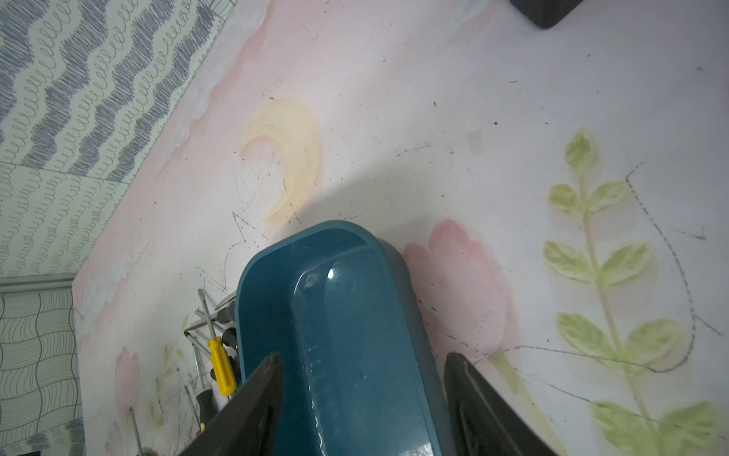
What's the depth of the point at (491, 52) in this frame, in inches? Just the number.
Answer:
8.1
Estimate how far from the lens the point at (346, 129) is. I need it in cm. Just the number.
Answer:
27.4
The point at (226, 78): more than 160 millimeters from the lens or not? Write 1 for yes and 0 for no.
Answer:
1
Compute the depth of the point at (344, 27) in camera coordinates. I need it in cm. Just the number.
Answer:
28.7
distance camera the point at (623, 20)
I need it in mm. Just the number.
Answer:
167
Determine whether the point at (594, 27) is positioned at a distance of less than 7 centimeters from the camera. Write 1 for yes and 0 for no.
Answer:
0
